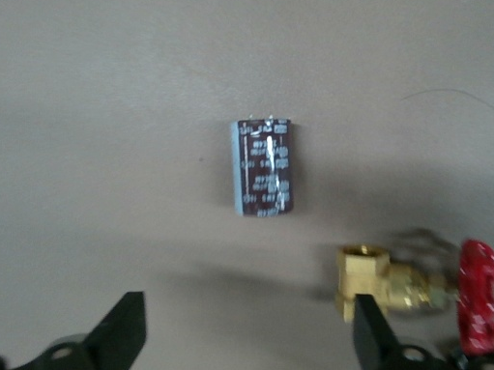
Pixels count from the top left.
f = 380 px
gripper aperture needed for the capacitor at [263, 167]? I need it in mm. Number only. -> 28
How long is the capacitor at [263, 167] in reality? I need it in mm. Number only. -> 46
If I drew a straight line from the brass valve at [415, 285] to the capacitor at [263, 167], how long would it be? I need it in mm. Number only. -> 92
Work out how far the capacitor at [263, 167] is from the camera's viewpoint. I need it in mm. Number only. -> 180
